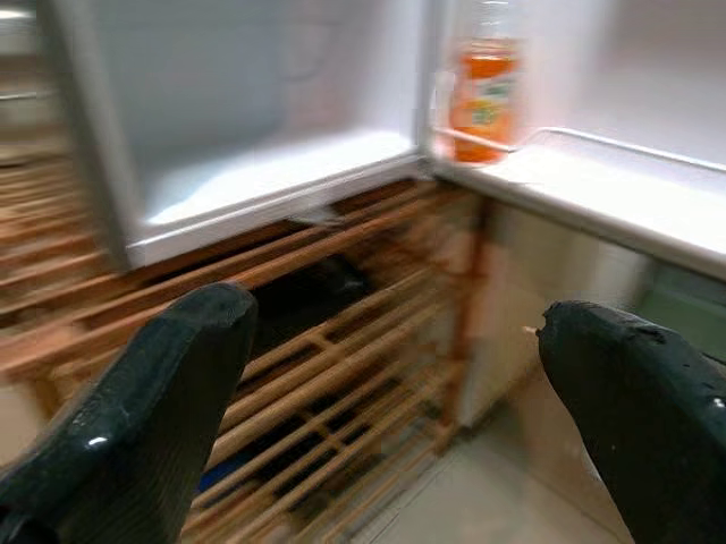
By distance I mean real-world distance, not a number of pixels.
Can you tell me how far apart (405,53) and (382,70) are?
40 mm

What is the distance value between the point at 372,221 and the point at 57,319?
0.960ft

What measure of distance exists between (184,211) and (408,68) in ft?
0.985

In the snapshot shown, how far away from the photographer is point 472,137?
0.496 m

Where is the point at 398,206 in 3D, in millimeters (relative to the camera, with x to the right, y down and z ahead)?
(39, -68, 522)

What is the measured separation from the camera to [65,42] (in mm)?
314

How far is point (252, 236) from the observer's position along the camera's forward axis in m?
0.454

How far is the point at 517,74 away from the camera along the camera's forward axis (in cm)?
46.8

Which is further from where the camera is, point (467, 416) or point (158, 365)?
point (467, 416)

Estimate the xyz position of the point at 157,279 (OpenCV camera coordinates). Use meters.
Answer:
(-0.183, 0.012, 0.403)

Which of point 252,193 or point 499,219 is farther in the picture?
point 499,219

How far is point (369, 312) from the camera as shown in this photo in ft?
2.220

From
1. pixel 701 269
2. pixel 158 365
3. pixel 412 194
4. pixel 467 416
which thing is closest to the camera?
pixel 158 365

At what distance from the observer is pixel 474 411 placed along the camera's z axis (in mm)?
902

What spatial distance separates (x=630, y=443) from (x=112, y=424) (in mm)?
78

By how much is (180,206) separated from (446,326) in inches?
19.95

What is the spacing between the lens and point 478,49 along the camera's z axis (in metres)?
0.467

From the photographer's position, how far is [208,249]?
428 millimetres

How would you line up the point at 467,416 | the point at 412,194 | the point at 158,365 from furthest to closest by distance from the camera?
the point at 467,416 → the point at 412,194 → the point at 158,365

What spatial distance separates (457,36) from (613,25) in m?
0.144

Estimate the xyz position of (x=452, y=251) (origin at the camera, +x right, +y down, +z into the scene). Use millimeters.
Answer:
(135, -23, 708)

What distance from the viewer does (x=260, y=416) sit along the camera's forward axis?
0.494m

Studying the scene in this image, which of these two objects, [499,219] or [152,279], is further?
[499,219]
